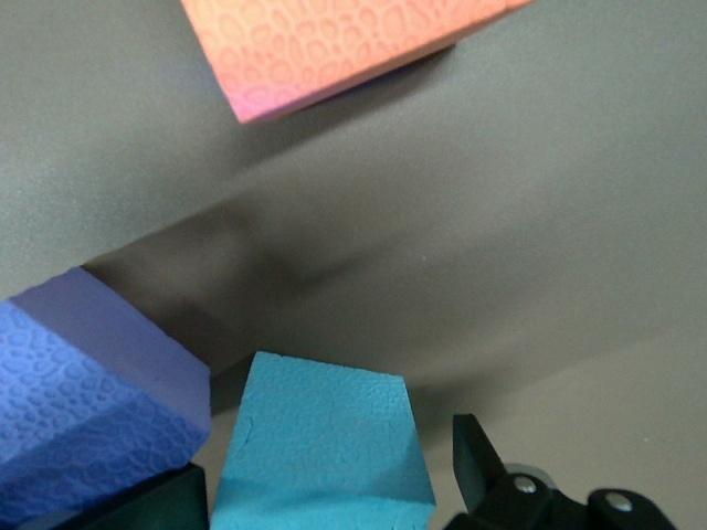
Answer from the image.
**Which of point x=177, y=363 or point x=67, y=470 is the shorter distance from the camera?**
Point x=67, y=470.

**Which of point x=651, y=261 or point x=455, y=97 is the shorter distance from the camera?**
Point x=455, y=97.

**Please tell me the depth of point x=302, y=250 as seen from the camera. (Unit: millimeters)**
146 mm.

